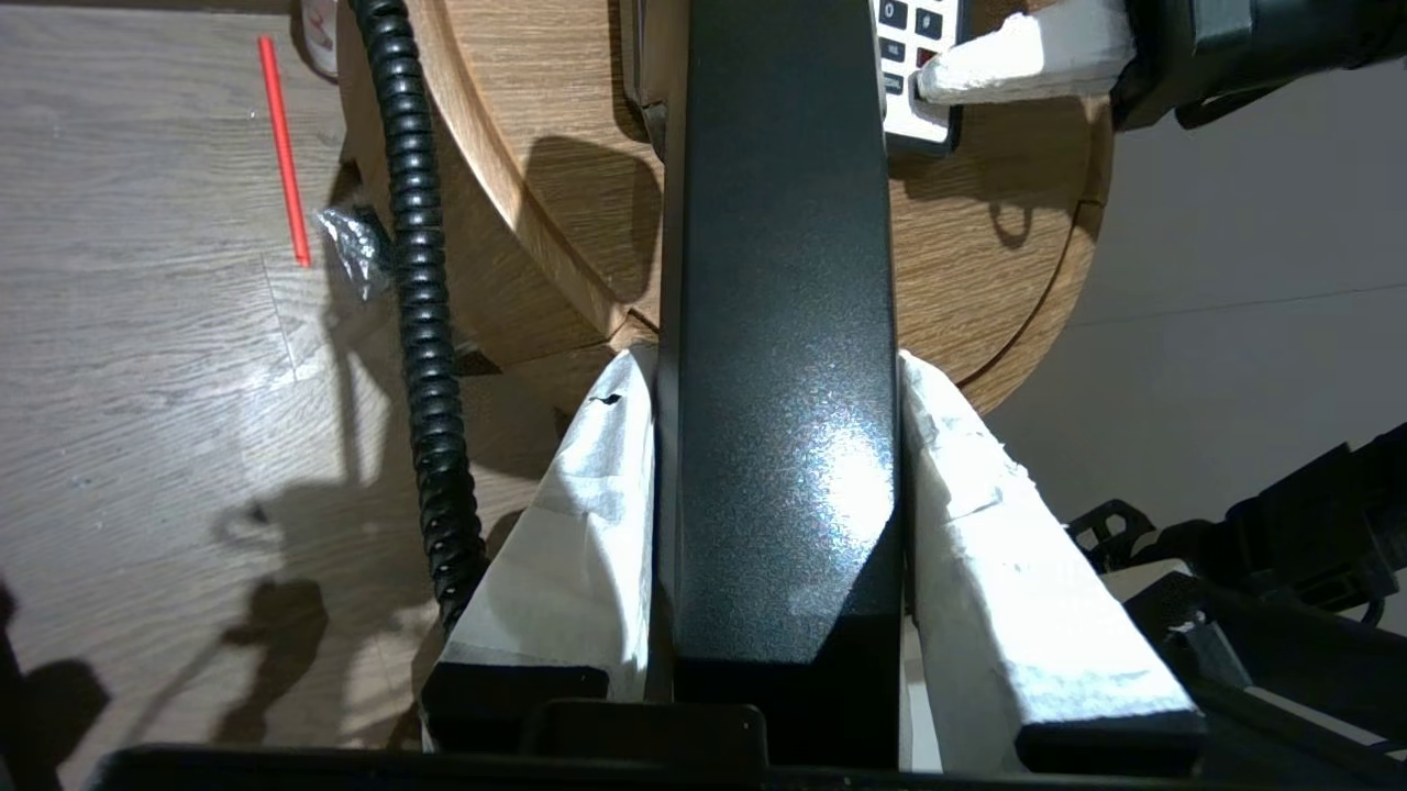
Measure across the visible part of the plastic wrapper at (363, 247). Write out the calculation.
Real span ~ 11.5 cm
Edge pixels: (342, 204), (384, 291)
Span in pixels = sqrt((384 - 342)**2 + (291 - 204)**2) = 97 px
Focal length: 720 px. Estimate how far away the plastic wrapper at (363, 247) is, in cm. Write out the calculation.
Distance = focal length * real span / span in pixels = 720 * 11.5 / 97 = 85.4 cm
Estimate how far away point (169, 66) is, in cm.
77.7
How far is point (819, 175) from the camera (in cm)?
11.1
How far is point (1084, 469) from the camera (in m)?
0.981
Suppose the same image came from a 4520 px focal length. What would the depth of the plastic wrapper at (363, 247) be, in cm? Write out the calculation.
Distance = focal length * real span / span in pixels = 4520 * 11.5 / 97 = 535.9 cm
